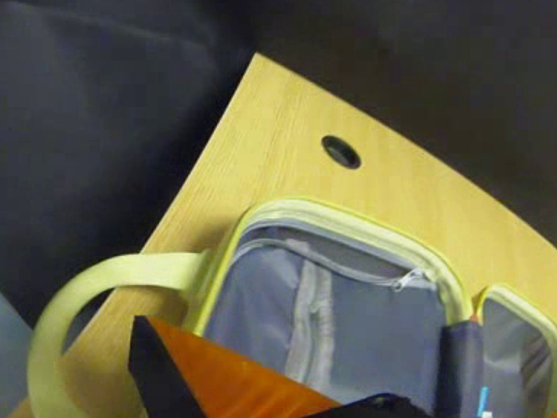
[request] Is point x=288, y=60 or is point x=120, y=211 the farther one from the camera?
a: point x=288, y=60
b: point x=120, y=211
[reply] b
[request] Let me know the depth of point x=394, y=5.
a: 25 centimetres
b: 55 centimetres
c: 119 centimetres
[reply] b
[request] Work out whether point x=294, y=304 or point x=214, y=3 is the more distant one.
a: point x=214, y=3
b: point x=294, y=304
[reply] a
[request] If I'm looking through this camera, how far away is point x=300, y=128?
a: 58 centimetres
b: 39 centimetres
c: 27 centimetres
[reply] a
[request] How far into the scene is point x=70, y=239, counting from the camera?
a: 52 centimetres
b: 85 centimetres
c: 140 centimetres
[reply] b
